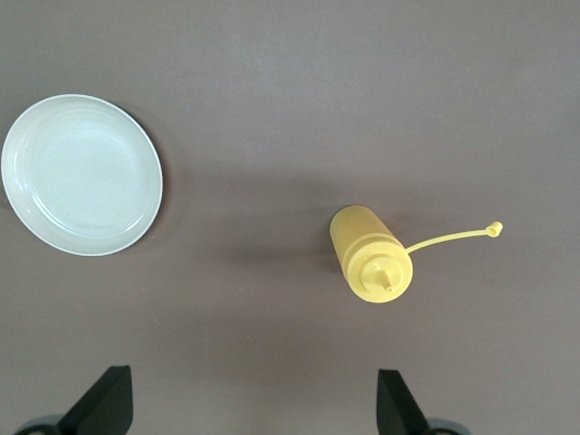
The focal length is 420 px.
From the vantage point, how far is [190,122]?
20.42 inches

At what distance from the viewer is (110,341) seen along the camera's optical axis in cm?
58.7

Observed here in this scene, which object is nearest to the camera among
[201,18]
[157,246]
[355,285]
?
[355,285]

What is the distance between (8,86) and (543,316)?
76.5 centimetres

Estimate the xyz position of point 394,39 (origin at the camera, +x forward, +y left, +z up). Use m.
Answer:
(0.498, -0.123, 0.210)

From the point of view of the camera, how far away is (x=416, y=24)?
0.494 m

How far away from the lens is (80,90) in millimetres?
509

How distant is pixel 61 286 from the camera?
568 millimetres

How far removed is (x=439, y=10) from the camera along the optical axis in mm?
491

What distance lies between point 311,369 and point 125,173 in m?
0.371

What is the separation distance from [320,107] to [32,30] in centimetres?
35.4

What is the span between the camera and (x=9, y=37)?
1.627ft

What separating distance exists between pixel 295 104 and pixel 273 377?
38.1 cm

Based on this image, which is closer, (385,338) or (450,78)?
(450,78)

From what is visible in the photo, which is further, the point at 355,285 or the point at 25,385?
the point at 25,385

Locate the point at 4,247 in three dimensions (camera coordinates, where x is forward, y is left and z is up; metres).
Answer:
(0.555, 0.386, -0.041)

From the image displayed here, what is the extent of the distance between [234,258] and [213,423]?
0.266m

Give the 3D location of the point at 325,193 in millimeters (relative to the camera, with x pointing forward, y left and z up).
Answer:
(539, -45, 30)

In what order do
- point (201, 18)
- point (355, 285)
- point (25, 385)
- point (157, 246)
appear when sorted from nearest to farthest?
point (355, 285) < point (201, 18) < point (157, 246) < point (25, 385)

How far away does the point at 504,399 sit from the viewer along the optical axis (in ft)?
1.999

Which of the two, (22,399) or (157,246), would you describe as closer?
(157,246)

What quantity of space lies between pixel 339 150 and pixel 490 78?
0.200 meters

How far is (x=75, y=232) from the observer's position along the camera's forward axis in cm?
53.9
